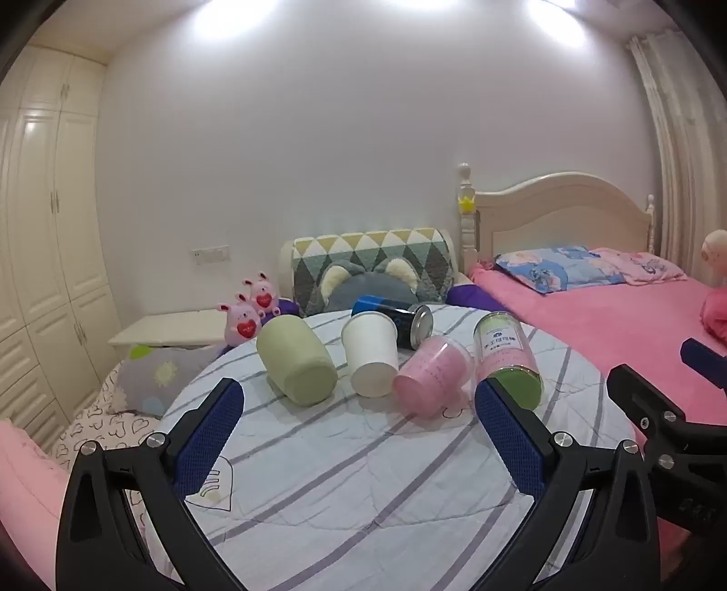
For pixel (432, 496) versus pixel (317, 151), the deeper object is pixel (317, 151).
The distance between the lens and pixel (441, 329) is 43.2 centimeters.
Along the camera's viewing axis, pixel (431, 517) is 14.8 centimeters out.
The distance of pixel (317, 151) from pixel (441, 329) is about 106.6 centimeters.
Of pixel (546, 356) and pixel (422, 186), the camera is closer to pixel (546, 356).
